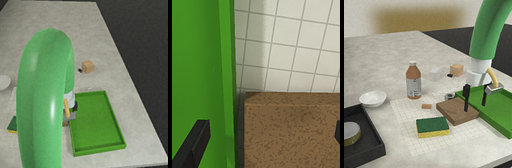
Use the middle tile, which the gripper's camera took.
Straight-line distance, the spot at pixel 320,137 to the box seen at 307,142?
About 10 mm
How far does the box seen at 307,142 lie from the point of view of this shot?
About 131 mm
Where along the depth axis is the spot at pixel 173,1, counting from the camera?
About 119 mm
